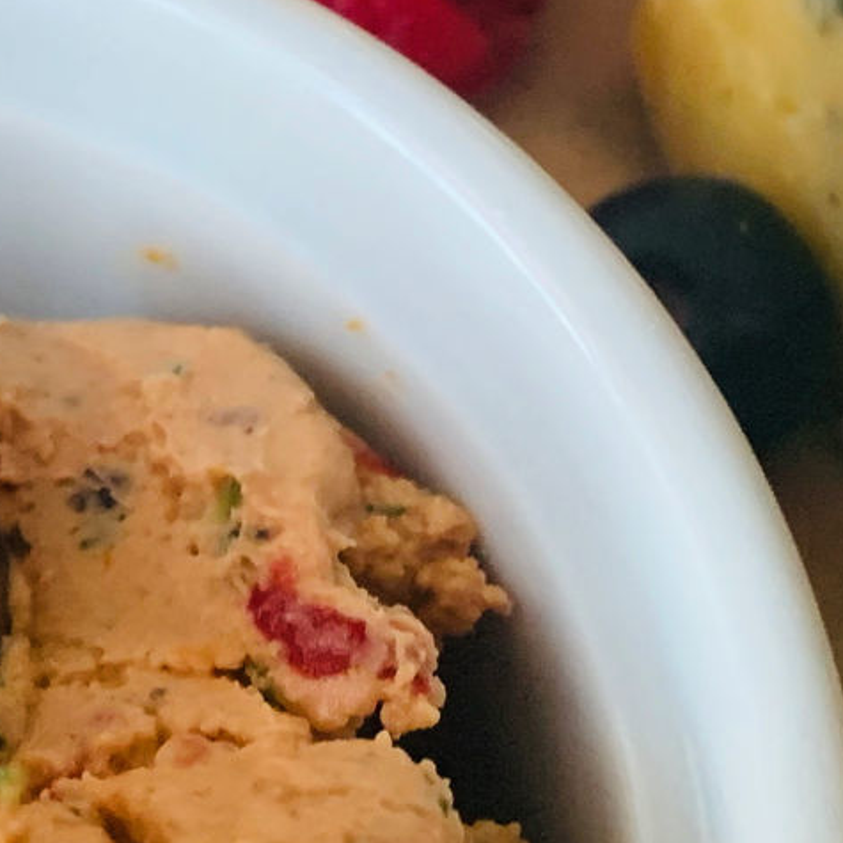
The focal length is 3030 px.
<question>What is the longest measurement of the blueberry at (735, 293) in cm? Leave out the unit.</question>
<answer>1.6</answer>
